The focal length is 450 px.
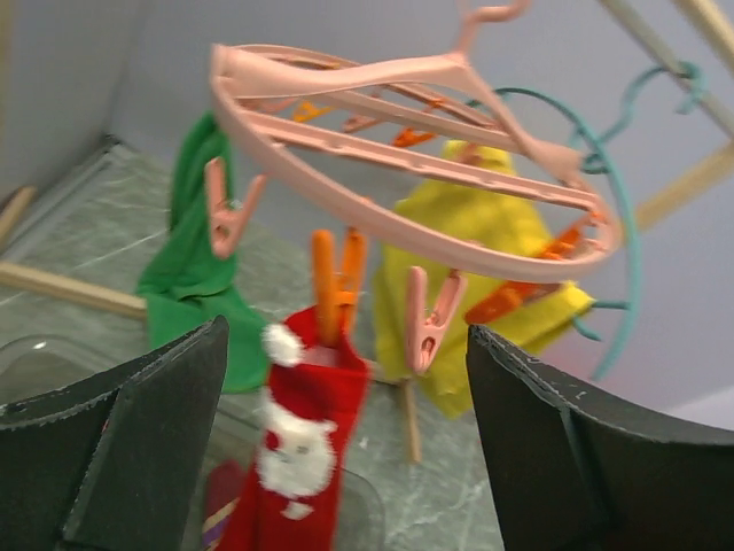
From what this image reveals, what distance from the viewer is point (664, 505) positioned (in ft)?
0.186

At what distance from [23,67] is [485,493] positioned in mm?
841

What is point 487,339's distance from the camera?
128 mm

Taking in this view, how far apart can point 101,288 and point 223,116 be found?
1.196 ft

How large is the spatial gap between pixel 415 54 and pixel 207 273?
396mm

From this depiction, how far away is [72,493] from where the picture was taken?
69mm

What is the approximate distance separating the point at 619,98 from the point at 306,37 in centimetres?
40.7

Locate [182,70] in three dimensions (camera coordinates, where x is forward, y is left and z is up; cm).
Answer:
(63.9, 26.2, 29.8)

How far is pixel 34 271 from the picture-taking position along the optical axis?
49.6 centimetres

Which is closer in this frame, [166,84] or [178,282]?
[178,282]

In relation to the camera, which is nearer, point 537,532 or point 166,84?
point 537,532

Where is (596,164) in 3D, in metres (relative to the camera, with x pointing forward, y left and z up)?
(0.426, -0.221, 0.109)

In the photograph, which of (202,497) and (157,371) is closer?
(157,371)

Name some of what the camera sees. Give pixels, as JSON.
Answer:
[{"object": "orange clip", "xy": [336, 281]}]

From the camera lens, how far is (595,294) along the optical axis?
0.785 m

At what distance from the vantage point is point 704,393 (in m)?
0.909

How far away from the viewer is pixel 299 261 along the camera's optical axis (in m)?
0.791

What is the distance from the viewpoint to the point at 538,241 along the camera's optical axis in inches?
17.52
